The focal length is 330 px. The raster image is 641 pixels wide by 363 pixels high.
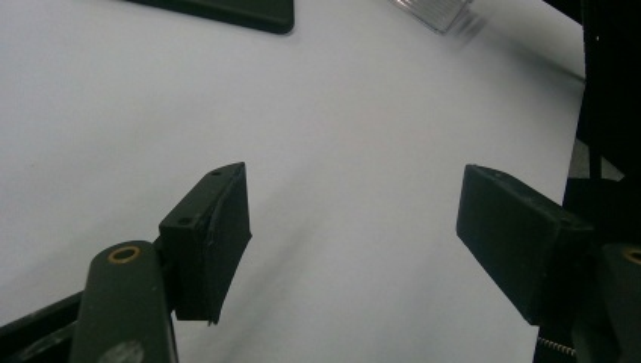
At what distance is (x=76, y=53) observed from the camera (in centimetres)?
18.5

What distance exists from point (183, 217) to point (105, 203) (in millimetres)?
104

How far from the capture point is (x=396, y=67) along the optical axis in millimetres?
267

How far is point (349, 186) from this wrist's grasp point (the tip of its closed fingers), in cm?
8.0

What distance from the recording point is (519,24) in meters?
0.38

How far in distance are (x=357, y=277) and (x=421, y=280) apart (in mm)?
37

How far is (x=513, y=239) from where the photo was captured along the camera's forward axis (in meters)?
0.08

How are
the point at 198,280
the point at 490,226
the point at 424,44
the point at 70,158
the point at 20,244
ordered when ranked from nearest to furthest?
the point at 198,280 → the point at 490,226 → the point at 20,244 → the point at 70,158 → the point at 424,44

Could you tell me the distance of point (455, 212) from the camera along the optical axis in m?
0.21

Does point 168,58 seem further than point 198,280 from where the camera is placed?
Yes

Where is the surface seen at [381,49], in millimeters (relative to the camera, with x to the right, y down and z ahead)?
(53, -110, 274)

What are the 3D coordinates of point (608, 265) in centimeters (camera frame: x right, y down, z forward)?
(5.6, 1.6, 6.2)

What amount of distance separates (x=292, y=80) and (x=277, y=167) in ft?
0.24

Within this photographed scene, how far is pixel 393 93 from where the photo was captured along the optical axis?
0.816 ft

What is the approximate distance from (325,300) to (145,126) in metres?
0.13

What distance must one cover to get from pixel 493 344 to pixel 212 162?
17.5cm

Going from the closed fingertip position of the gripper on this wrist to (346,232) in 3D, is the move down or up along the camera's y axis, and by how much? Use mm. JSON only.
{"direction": "down", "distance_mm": 21}

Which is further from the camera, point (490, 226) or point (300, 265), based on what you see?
point (300, 265)

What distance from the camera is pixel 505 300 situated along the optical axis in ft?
0.60

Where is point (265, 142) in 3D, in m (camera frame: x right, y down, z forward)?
(-0.031, -0.022, 0.191)

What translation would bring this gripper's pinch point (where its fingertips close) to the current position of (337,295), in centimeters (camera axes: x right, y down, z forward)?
(-0.2, 4.9, 4.5)

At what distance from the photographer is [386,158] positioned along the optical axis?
0.21m

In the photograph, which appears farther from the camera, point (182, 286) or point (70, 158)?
point (70, 158)

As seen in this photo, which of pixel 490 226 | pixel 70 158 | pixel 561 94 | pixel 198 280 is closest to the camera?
pixel 198 280

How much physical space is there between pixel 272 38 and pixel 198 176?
0.421 feet

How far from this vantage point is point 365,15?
29.3cm

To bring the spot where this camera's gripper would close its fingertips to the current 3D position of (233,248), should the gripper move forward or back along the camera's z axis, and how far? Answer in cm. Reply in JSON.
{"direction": "back", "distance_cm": 2.4}
